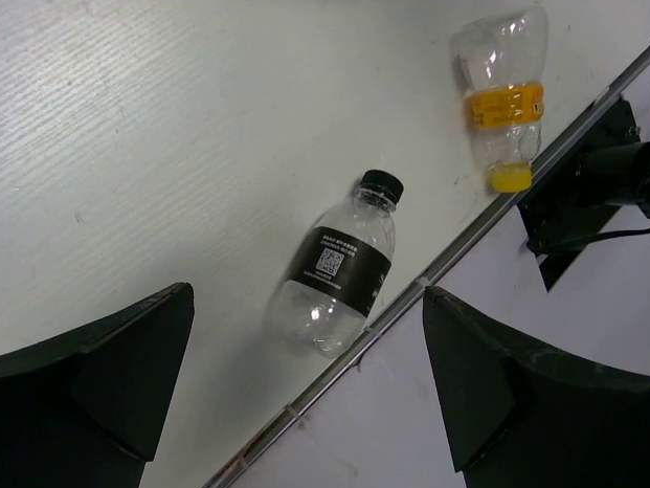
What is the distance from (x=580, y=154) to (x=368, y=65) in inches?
10.56

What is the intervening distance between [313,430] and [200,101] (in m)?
0.266

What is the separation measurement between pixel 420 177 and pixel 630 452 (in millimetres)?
318

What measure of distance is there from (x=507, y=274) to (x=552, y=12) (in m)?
0.263

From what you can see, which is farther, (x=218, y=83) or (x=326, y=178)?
(x=326, y=178)

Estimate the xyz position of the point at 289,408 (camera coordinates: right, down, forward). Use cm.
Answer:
(-2.8, 13.2, 32.6)

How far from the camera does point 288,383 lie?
1.062 ft

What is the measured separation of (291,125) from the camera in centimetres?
29.8

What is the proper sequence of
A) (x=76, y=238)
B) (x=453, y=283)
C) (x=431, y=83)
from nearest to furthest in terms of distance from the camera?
(x=76, y=238) → (x=431, y=83) → (x=453, y=283)

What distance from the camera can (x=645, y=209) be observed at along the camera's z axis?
385mm

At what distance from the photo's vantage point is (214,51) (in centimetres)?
26.7

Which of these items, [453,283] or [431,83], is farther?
[453,283]

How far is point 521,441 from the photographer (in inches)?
2.93

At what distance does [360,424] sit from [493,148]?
0.267 metres

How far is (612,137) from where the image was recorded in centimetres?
45.6

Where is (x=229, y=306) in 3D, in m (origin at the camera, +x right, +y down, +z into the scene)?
(-0.068, 0.045, 0.294)

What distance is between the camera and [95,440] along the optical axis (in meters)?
0.087

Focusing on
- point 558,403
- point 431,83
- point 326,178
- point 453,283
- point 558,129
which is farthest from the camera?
point 558,129

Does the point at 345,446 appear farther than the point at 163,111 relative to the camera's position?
Yes

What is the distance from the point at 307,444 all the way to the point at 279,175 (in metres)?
0.217

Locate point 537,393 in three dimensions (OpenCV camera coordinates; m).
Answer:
(0.036, 0.025, 0.069)

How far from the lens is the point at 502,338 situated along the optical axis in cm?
9.3

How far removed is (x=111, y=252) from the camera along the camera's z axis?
255mm
